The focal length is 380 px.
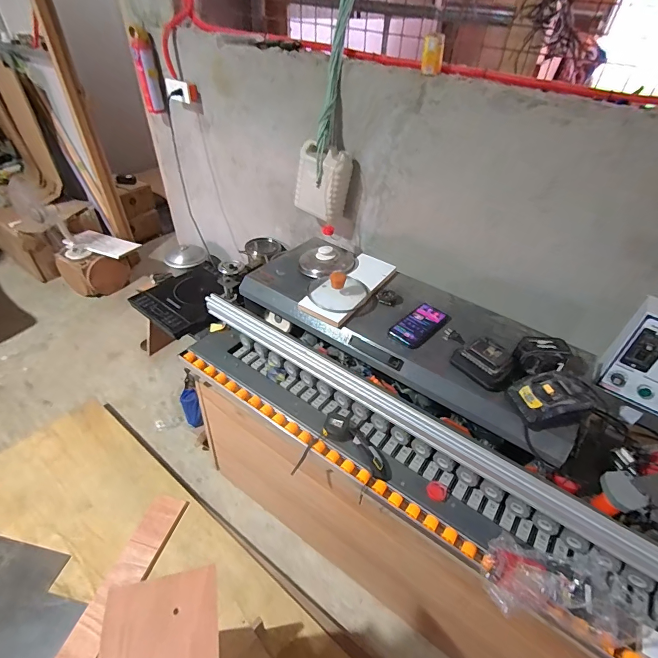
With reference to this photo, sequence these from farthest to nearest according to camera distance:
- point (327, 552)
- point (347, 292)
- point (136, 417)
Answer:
point (136, 417) → point (327, 552) → point (347, 292)

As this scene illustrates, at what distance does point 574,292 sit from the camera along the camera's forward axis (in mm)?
1061

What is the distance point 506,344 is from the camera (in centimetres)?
94.0

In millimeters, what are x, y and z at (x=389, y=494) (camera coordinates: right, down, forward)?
(142, 387, 854)

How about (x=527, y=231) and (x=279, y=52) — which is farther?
(x=279, y=52)

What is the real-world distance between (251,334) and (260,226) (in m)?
0.75

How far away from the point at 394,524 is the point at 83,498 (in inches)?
50.17

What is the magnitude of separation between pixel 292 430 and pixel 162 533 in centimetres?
81.7

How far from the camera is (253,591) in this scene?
4.160ft

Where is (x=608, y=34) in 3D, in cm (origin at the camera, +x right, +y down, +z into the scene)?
(66.2, -69.2, 88.8)

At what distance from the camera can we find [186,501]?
4.797ft

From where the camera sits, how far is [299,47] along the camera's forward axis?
121.6 cm

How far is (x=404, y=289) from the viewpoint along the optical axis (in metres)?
1.11

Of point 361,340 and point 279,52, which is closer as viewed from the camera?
point 361,340

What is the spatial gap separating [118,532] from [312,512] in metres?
0.71

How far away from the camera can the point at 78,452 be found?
1.64 meters

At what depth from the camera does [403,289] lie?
1109 millimetres

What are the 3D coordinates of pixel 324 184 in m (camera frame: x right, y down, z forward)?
(-0.013, -0.489, 1.305)

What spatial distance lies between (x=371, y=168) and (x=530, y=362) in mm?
818

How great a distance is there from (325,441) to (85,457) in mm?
1259

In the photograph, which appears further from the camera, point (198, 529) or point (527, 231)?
point (198, 529)

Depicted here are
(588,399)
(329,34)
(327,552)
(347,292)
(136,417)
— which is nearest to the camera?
(588,399)

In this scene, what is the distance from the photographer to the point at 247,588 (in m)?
1.27
